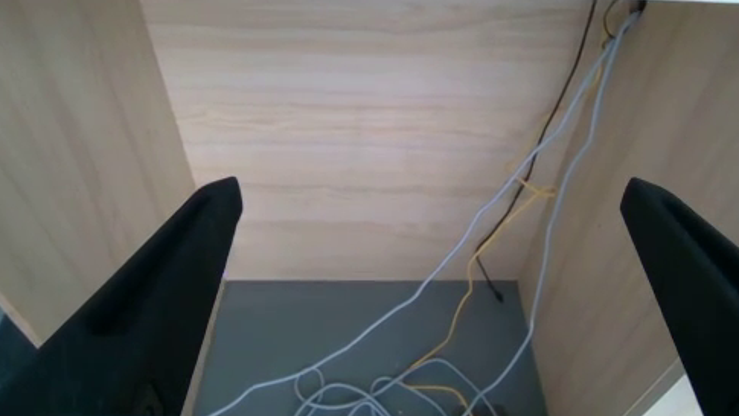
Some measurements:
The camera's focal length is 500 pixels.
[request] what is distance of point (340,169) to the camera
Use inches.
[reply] 40.8 in
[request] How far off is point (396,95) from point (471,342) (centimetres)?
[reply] 59.2 cm
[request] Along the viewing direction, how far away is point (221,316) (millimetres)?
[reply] 1229 mm
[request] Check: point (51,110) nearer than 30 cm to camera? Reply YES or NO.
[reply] NO
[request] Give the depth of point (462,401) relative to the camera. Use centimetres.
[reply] 108.7 cm
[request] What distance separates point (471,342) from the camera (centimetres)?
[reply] 117.2 cm
